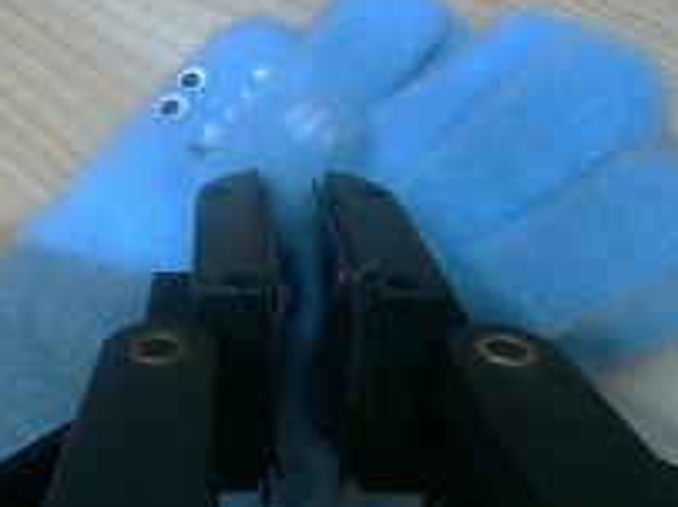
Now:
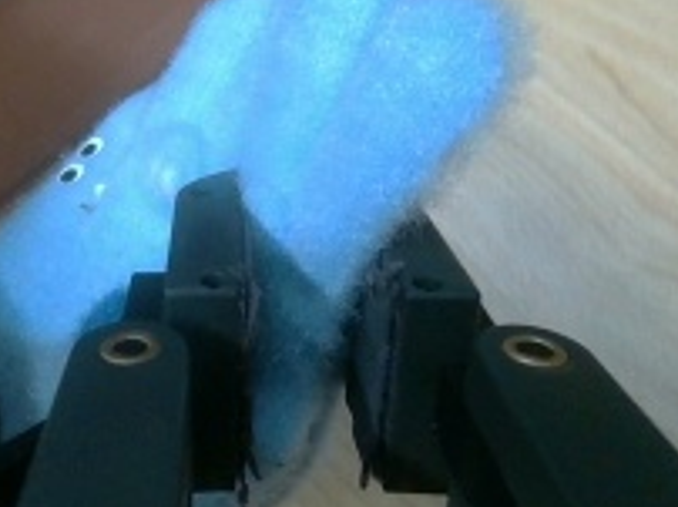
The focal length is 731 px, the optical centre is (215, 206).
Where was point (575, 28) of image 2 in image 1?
out of view
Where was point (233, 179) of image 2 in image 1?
moved
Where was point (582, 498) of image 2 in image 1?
on the gripper
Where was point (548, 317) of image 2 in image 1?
out of view
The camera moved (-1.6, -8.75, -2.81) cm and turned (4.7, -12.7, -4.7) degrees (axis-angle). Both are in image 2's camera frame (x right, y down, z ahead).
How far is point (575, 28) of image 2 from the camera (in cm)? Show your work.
Match in image 1: out of view, so can't triangulate
Estimated depth ~ 22.3 cm
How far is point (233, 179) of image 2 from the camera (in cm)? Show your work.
Match in image 1: it moved, so can't triangulate
Estimated depth ~ 9.4 cm
